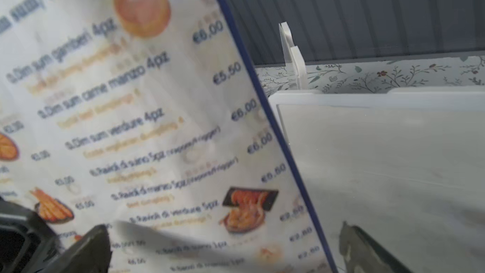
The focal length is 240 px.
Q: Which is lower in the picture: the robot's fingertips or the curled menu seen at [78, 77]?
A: the robot's fingertips
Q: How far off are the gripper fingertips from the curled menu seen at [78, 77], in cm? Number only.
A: 7.8
